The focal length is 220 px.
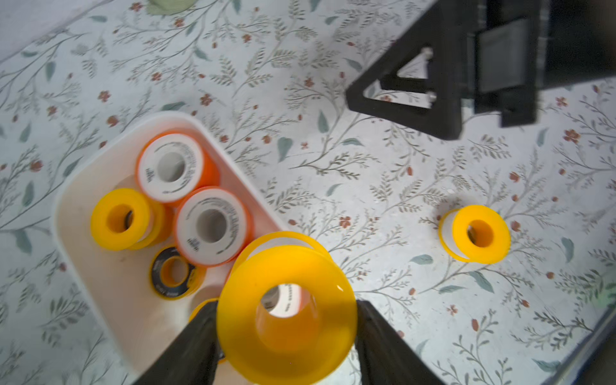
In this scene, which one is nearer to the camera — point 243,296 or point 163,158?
point 243,296

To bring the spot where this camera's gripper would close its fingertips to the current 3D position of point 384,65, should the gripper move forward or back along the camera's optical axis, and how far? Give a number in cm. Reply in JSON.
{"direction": "forward", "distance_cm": 4.5}

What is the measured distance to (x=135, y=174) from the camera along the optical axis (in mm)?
211

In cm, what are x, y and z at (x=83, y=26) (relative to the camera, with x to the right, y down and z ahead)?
(-30.4, -22.4, 31.2)

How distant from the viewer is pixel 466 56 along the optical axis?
10.3 centimetres

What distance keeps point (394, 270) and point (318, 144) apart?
16.2 cm

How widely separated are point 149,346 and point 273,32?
1.233ft

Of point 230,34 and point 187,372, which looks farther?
point 230,34

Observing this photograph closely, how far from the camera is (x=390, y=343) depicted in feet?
0.22

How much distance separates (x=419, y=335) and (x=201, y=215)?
0.826 feet

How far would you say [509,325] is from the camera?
0.23 meters

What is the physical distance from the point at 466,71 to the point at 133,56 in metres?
0.38

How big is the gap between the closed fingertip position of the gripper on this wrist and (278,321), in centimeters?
1.0

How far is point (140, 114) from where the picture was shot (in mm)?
281

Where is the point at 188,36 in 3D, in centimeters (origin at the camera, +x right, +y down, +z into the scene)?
(-14.8, -20.5, 30.5)

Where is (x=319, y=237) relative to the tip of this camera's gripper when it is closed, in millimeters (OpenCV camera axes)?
(29, 0, 151)

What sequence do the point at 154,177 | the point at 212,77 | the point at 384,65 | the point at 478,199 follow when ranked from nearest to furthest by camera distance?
the point at 384,65 < the point at 154,177 < the point at 478,199 < the point at 212,77

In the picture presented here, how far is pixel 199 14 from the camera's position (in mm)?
313

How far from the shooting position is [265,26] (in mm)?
307

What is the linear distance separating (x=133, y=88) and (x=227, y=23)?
0.15m

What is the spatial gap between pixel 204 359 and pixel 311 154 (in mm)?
222

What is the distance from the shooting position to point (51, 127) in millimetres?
279

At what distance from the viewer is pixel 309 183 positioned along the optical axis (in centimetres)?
26.0

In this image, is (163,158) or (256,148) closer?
(163,158)

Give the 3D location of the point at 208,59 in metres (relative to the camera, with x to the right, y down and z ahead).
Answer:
(-0.116, -0.170, 0.297)

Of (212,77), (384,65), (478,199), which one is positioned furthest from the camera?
(212,77)

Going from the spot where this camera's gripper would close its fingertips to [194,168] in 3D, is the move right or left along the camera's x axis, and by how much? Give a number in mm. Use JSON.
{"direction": "left", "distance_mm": 97}
